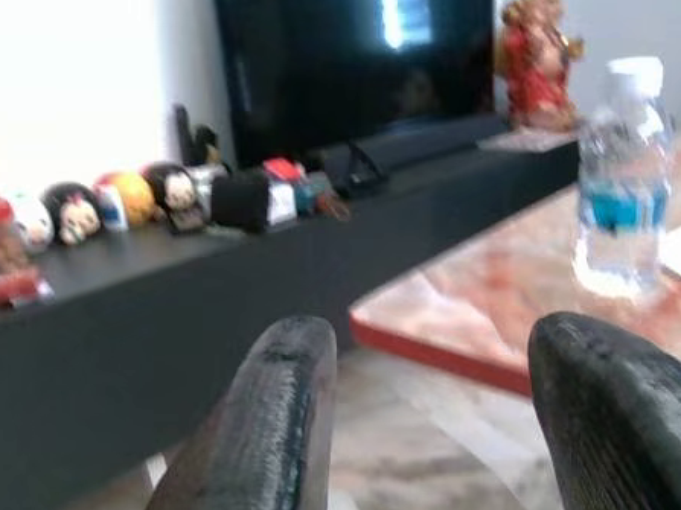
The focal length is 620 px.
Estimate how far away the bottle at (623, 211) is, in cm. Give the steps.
True size ≈ 14.3 cm
Edge pixels: (619, 295), (631, 58)
Apparent size = √((631 − 619)² + (295 − 58)²) = 237 px
Distance from the camera = focal length × true size / apparent size = 620 × 14.3 / 237 = 37.4 cm
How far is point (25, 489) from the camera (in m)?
0.932
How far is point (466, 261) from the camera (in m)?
0.479
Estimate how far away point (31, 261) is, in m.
1.085
